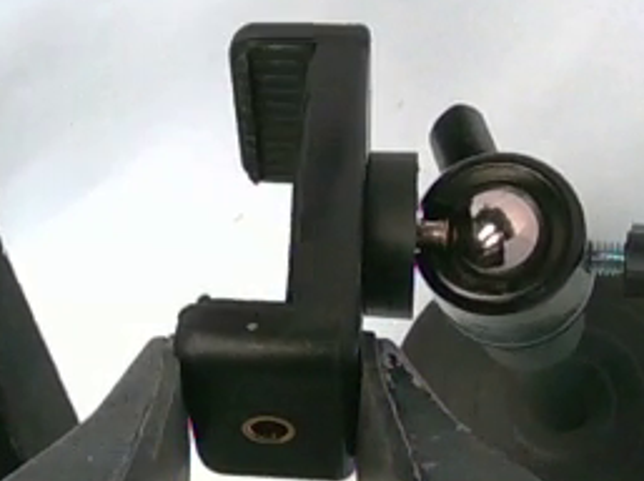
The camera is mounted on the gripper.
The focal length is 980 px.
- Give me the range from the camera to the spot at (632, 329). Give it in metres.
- 0.313 m.
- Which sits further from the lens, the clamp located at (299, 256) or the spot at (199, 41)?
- The spot at (199, 41).
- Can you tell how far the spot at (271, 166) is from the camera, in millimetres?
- 181 mm.
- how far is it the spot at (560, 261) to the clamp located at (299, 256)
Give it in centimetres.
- 4.3 cm.
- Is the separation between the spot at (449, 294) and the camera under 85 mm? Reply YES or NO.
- NO.
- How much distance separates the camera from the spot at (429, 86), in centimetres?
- 38.9 cm.
